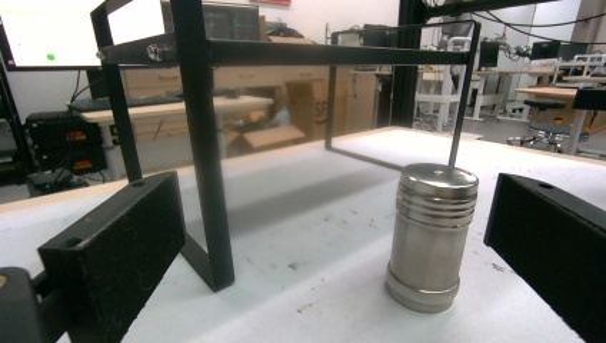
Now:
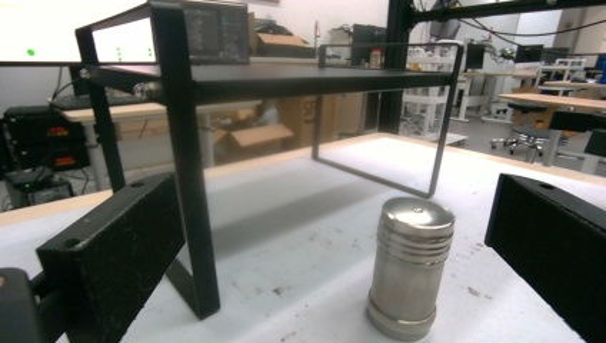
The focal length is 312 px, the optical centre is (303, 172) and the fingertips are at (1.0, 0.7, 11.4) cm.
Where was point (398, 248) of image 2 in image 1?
[418, 210]
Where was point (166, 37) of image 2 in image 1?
out of view
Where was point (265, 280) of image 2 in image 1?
[280, 257]
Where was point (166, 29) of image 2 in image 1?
out of view
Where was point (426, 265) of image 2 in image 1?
[449, 227]
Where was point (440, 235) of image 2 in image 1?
[464, 195]
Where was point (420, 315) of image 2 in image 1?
[443, 284]
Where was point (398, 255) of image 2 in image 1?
[418, 218]
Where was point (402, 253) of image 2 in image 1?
[423, 216]
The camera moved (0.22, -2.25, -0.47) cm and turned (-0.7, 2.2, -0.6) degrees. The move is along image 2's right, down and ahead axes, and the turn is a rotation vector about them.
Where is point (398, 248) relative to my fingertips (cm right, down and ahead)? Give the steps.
Match in image 1: (418, 210)
Lens distortion: small
Corrected for the turn = (418, 210) rotated by (0.7, -2.2, 0.6) degrees = (404, 207)
Shift in y = 207 - 248 = -41 px
Pixels from centre = 207 - 172 = 35 px
Depth = (focal length * move down - pixels from centre * move ahead) / shift = (312 * (-2.25) - 35 * (-0.47)) / (-41) = (-702 - (-16.45)) / (-41) = -685.55 / (-41) = 16.7 cm
Right of the camera = (x - centre x) * depth / focal length = (398 - 303) * 16.7 / 312 = 5.1 cm
Down from the camera = (y - centre y) * depth / focal length = (248 - 172) * 16.7 / 312 = 4.1 cm
From the fingertips = (right, down, depth) - fingertips = (5.1, 4.1, 16.7) - (1.0, 0.7, 11.4) = (4.1, 3.4, 5.3) cm
Between the fingers? no
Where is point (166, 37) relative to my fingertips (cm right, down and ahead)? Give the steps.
Match in image 1: out of view, so can't triangulate
Depth by eye ~ 14.1 cm
Right of the camera = (x - centre x) * depth / focal length = (166 - 303) * 14.1 / 312 = -6.2 cm
Down from the camera = (y - centre y) * depth / focal length = (37 - 172) * 14.1 / 312 = -6.1 cm
From the fingertips = (right, down, depth) - fingertips = (-6.2, -6.1, 14.1) - (1.0, 0.7, 11.4) = (-7.2, -6.8, 2.7) cm
Between the fingers? no
